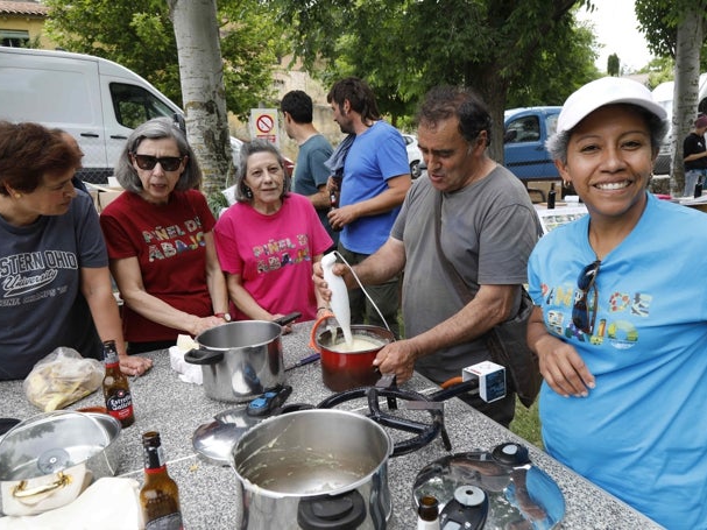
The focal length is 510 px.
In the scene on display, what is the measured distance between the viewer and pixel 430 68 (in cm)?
726

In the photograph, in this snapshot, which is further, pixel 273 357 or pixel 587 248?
pixel 273 357

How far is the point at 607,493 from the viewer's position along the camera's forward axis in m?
1.16

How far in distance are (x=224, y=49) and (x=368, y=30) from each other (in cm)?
1065

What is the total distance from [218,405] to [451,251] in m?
1.00

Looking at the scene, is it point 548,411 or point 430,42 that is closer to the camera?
point 548,411

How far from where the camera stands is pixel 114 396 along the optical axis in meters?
1.51

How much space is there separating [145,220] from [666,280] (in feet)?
6.60

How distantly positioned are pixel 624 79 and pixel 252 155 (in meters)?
1.81

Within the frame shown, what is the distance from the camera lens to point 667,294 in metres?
1.20

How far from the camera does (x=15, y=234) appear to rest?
1.86m

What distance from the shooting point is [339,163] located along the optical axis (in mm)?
3667

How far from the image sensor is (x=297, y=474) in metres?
1.21

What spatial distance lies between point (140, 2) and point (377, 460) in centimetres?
1627

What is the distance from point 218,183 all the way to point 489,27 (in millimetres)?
4367

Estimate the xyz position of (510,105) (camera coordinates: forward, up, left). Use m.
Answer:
(16.99, 5.33, -5.25)

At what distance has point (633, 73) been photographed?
46.8 m

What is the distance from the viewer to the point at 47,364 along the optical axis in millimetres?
1771

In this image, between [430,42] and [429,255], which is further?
[430,42]

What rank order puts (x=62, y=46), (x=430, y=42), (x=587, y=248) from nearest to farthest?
(x=587, y=248) → (x=430, y=42) → (x=62, y=46)

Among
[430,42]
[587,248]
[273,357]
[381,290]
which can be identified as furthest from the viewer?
[430,42]

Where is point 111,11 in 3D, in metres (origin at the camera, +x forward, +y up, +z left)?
(14.11, 7.10, 6.78)

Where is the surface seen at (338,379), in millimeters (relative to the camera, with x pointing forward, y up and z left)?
(1604, -361, 48)
